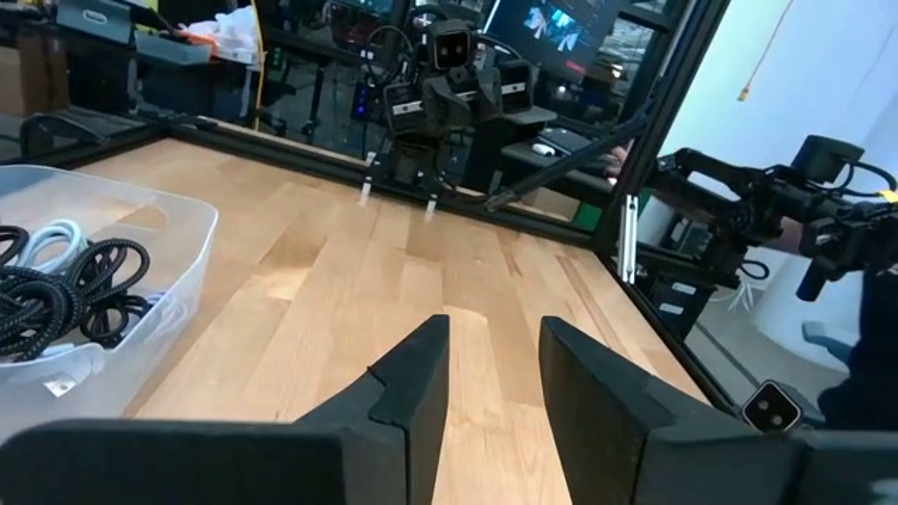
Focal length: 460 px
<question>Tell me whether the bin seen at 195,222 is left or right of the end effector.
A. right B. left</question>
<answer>B</answer>
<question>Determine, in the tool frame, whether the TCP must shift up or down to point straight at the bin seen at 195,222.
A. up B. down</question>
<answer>B</answer>
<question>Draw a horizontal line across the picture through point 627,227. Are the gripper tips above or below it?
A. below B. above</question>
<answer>A</answer>
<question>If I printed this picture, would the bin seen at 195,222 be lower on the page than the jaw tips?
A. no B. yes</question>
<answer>A</answer>
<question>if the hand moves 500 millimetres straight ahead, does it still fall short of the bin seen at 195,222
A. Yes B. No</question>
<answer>B</answer>
